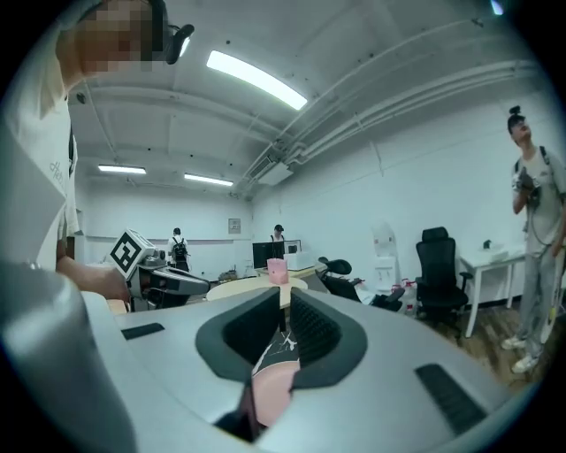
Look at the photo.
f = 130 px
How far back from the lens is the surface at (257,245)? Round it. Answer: 243 cm.
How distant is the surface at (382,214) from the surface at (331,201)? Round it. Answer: 97 cm.
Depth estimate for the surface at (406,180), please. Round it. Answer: 142 cm.
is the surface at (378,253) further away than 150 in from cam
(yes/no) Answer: No.
